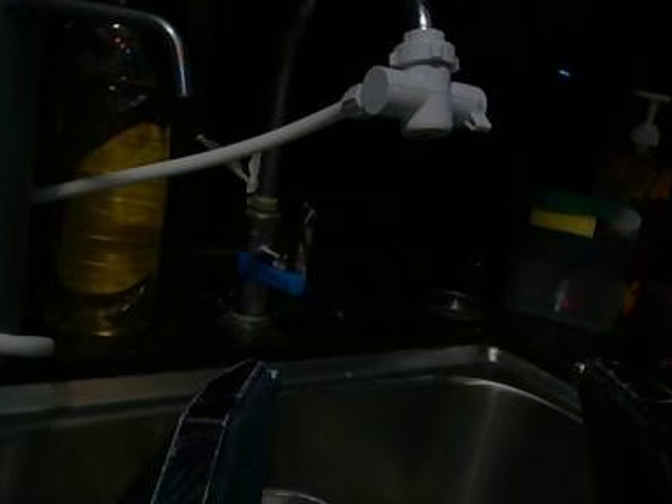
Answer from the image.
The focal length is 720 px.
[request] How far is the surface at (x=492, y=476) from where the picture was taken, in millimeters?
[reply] 628
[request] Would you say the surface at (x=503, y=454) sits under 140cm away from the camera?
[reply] yes
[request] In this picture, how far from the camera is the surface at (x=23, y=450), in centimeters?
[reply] 43.2
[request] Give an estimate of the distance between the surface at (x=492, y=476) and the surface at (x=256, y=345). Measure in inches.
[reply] 9.8
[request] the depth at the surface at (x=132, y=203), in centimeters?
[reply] 51.8
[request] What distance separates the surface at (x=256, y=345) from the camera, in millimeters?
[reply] 568
